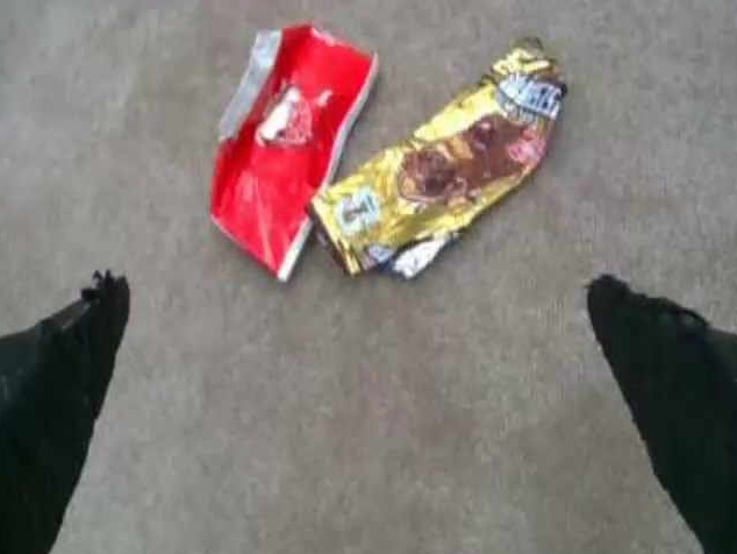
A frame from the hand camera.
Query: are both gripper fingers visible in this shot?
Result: Yes, there's a dark finger at each side of the frame.
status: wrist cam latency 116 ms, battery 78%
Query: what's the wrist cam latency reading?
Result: 116 ms
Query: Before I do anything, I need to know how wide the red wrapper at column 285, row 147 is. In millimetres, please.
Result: 84
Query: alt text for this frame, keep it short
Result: Two crumpled wrappers on a grey-brown surface
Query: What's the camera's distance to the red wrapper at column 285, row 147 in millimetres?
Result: 408
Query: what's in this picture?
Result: A crumpled red packet and a shiny gold and brown wrapper lie next to each other on a plain grey-brown surface, with dark gripper fingers at the left and right edges.
